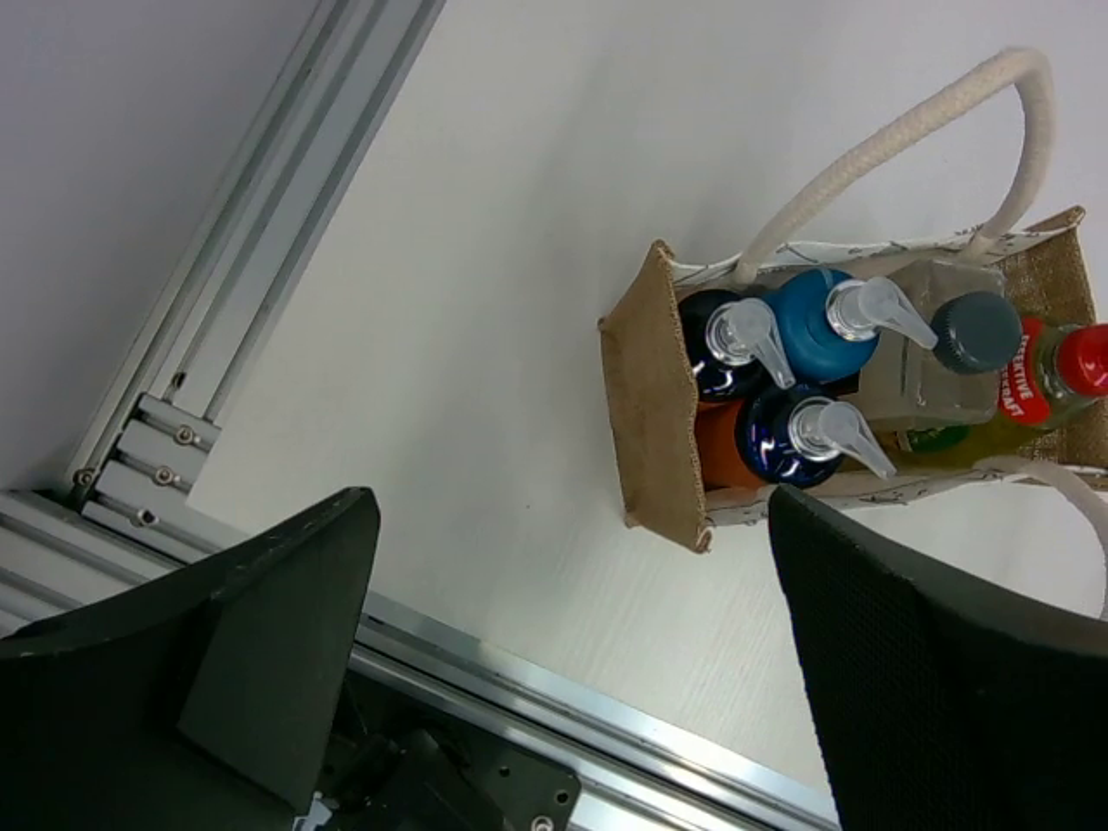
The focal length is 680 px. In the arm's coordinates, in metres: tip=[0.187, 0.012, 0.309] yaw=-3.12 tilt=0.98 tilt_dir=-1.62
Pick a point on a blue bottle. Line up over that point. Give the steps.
Blue bottle: pixel (809, 328)
Where the gripper would land: (525, 495)
Offset right in the image ~ 0.132 m
Offset up in the image ~ 0.080 m
Image right, in the arm's axes = (cos(yaw), sin(yaw)) = (cos(-3.12), sin(-3.12)) = (-1.000, -0.022)
Image up, in the arm's axes = (-sin(yaw), cos(yaw)) = (0.022, -1.000)
Move = offset right * image right + offset up * image up = 0.132 * (-1.000, -0.022) + 0.080 * (0.022, -1.000) = (-0.130, -0.083) m
Target = tip + move = (0.187, 0.012) + (-0.130, -0.083) = (0.057, -0.071) m
Length of the move = sqrt((-0.130)**2 + (-0.083)**2) = 0.154 m
Lined up before the move (within 0.02 m)? 0.154 >= 0.02, so no
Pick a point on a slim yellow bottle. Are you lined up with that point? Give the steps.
Slim yellow bottle: pixel (1041, 373)
Where the gripper would land: (525, 495)
Offset right in the image ~ 0.221 m
Offset up in the image ~ 0.053 m
Image right, in the arm's axes = (cos(yaw), sin(yaw)) = (cos(-3.12), sin(-3.12)) = (-1.000, -0.022)
Image up, in the arm's axes = (-sin(yaw), cos(yaw)) = (0.022, -1.000)
Move = offset right * image right + offset up * image up = 0.221 * (-1.000, -0.022) + 0.053 * (0.022, -1.000) = (-0.220, -0.058) m
Target = tip + move = (0.187, 0.012) + (-0.220, -0.058) = (-0.033, -0.046) m
Length of the move = sqrt((-0.220)**2 + (-0.058)**2) = 0.228 m
Lined up (within 0.02 m)? 0.228 >= 0.02, so no
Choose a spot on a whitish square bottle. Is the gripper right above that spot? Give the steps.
Whitish square bottle: pixel (916, 388)
Where the gripper would land: (525, 495)
Offset right in the image ~ 0.174 m
Offset up in the image ~ 0.048 m
Image right, in the arm's axes = (cos(yaw), sin(yaw)) = (cos(-3.12), sin(-3.12)) = (-1.000, -0.022)
Image up, in the arm's axes = (-sin(yaw), cos(yaw)) = (0.022, -1.000)
Move = offset right * image right + offset up * image up = 0.174 * (-1.000, -0.022) + 0.048 * (0.022, -1.000) = (-0.173, -0.052) m
Target = tip + move = (0.187, 0.012) + (-0.173, -0.052) = (0.014, -0.040) m
Length of the move = sqrt((-0.173)**2 + (-0.052)**2) = 0.181 m
Lined up (within 0.02 m)? 0.181 >= 0.02, so no
